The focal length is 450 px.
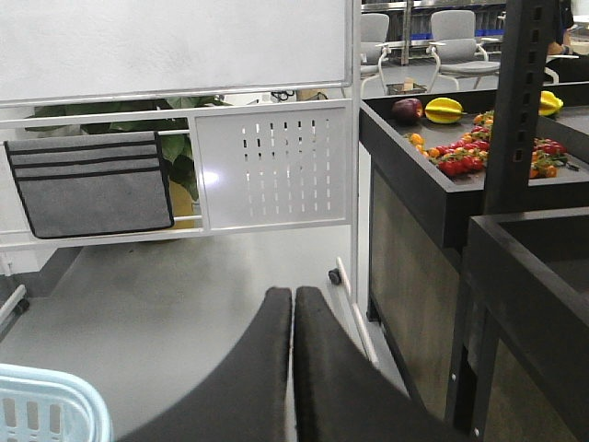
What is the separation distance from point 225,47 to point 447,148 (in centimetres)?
61.0

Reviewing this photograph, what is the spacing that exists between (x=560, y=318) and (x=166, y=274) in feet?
5.52

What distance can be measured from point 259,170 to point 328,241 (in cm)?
88.6

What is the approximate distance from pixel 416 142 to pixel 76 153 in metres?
0.89

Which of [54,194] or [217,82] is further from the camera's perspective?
[54,194]

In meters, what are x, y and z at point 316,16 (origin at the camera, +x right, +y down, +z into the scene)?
(0.062, -0.486, 1.164)

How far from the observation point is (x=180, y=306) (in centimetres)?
171.8

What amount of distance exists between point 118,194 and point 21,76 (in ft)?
1.24

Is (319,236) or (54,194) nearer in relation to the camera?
(54,194)

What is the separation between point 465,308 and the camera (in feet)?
2.60

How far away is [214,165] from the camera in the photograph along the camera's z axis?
1305mm

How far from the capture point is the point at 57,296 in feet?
5.97

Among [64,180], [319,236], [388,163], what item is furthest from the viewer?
[319,236]

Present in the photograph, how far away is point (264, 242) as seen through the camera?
2145mm

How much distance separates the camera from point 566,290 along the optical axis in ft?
1.56

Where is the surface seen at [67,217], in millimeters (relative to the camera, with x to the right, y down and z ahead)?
(-644, 31, 1320)

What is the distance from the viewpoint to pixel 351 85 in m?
1.23

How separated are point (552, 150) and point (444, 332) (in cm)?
46.2

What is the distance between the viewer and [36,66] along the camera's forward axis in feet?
3.80

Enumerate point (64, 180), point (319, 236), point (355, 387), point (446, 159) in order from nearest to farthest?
point (355, 387)
point (446, 159)
point (64, 180)
point (319, 236)

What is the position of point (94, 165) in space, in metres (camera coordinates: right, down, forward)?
(-0.540, -0.114, 1.257)

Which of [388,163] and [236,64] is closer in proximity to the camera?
[388,163]

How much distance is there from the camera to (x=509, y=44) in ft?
1.91
